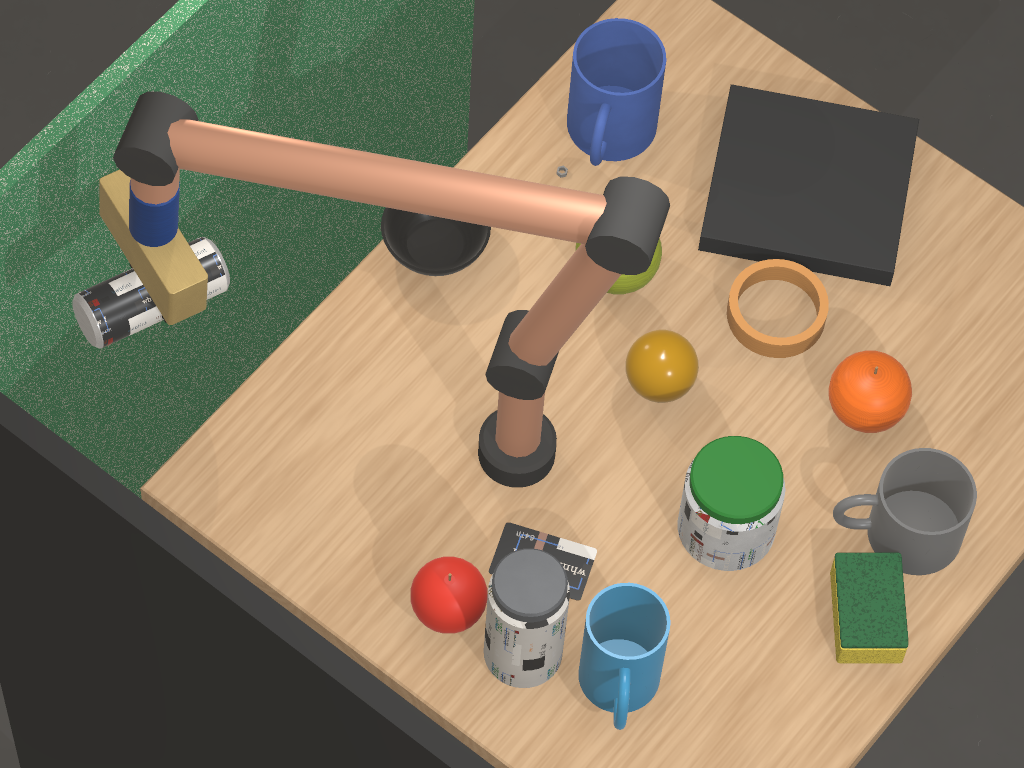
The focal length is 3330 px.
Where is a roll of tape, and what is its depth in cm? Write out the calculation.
Location: (787, 275)
Edge pixels: (729, 296), (825, 320)
Span in the image = √((825 - 729)² + (320 - 296)²) = 99 px
Actual span ≈ 9.0 cm
Distance = focal length × actual span / span in the image = 3330 × 9.0 / 99 = 302.7 cm
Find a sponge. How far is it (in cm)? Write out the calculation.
Location: (869, 607)
Edge pixels: (865, 552), (873, 662)
Span in the image = √((873 - 865)² + (662 - 552)²) = 110 px
Actual span ≈ 9.8 cm
Distance = focal length × actual span / span in the image = 3330 × 9.8 / 110 = 296.7 cm
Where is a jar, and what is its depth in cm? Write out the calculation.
Location: (526, 618)
Edge pixels: (486, 614), (566, 621)
Span in the image = √((566 - 486)² + (621 - 614)²) = 80 px
Actual span ≈ 6.7 cm
Distance = focal length × actual span / span in the image = 3330 × 6.7 / 80 = 278.9 cm
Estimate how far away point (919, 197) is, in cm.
316.2
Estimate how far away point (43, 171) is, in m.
2.980
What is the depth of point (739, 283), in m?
3.080
